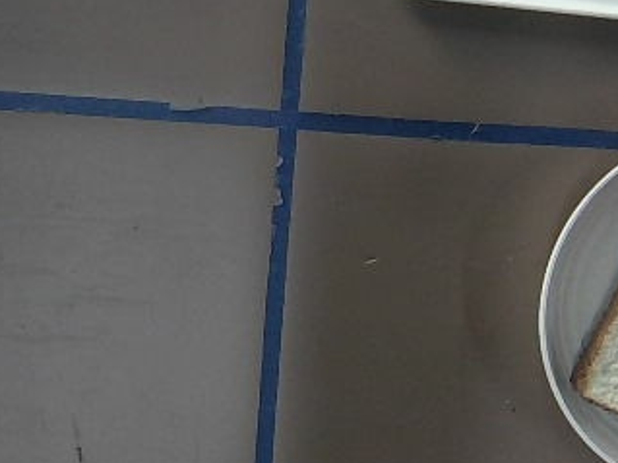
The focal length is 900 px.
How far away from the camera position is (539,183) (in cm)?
48.8

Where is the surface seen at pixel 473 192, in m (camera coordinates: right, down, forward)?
(0.089, -0.021, 0.488)

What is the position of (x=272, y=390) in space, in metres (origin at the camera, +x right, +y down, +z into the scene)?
(-0.021, 0.088, 0.501)

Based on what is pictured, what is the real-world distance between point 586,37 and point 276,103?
0.17 m

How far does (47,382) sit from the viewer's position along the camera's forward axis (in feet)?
1.63

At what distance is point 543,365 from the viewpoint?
503 mm

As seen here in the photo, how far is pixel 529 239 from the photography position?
0.49m

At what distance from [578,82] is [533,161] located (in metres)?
0.05

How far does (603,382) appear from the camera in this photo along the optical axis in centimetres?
48.9

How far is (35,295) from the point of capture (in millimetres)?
489

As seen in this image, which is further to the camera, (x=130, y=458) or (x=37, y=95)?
(x=130, y=458)

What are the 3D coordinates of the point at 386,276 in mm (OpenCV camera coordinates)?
(42, 24, 493)

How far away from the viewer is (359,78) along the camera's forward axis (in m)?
0.48

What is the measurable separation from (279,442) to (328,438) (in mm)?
27

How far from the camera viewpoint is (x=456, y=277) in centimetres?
49.4

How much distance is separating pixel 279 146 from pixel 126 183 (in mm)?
85

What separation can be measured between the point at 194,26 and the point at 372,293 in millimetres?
174

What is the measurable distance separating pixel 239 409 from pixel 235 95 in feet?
0.57

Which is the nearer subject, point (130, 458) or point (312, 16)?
point (312, 16)

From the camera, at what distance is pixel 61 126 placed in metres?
0.48
